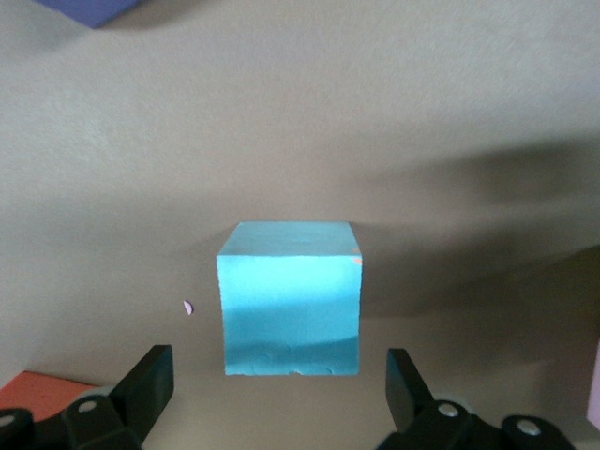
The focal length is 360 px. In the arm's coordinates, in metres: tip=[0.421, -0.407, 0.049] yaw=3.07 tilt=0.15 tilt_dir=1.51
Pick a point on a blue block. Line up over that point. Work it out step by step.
Blue block: pixel (291, 276)
Spot straight below the gripper: (280, 366)
Offset right in the image ≈ 0.007 m
Offset up in the image ≈ 0.047 m
Image right, in the arm's axes = (cos(yaw), sin(yaw)) = (cos(3.07), sin(3.07)) = (-0.997, 0.072)
Image up, in the arm's axes = (-sin(yaw), cos(yaw)) = (-0.072, -0.997)
Move = offset right * image right + offset up * image up = 0.007 * (-0.997, 0.072) + 0.047 * (-0.072, -0.997) = (-0.010, -0.046) m
Goal = tip + move = (0.421, -0.407) + (-0.010, -0.046) = (0.411, -0.453) m
Length of the move = sqrt((-0.010)^2 + (-0.046)^2) = 0.047 m
Already lined up (within 0.02 m)? 0.047 >= 0.02, so no
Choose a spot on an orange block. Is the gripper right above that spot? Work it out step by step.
Orange block: pixel (44, 394)
Spot straight below the gripper: (280, 366)
Offset right in the image ≈ -0.144 m
Offset up in the image ≈ -0.043 m
Image right, in the arm's axes = (cos(yaw), sin(yaw)) = (cos(3.07), sin(3.07)) = (-0.997, 0.072)
Image up, in the arm's axes = (-sin(yaw), cos(yaw)) = (-0.072, -0.997)
Move = offset right * image right + offset up * image up = -0.144 * (-0.997, 0.072) + (-0.043) * (-0.072, -0.997) = (0.147, 0.033) m
Goal = tip + move = (0.421, -0.407) + (0.147, 0.033) = (0.568, -0.374) m
Length of the move = sqrt(0.147^2 + 0.033^2) = 0.151 m
Lined up (within 0.02 m)? 0.151 >= 0.02, so no
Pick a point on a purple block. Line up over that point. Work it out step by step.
Purple block: pixel (90, 16)
Spot straight below the gripper: (280, 366)
Offset right in the image ≈ -0.087 m
Offset up in the image ≈ 0.159 m
Image right, in the arm's axes = (cos(yaw), sin(yaw)) = (cos(3.07), sin(3.07)) = (-0.997, 0.072)
Image up, in the arm's axes = (-sin(yaw), cos(yaw)) = (-0.072, -0.997)
Move = offset right * image right + offset up * image up = -0.087 * (-0.997, 0.072) + 0.159 * (-0.072, -0.997) = (0.075, -0.165) m
Goal = tip + move = (0.421, -0.407) + (0.075, -0.165) = (0.496, -0.572) m
Length of the move = sqrt(0.075^2 + (-0.165)^2) = 0.181 m
Already lined up (within 0.02 m)? 0.181 >= 0.02, so no
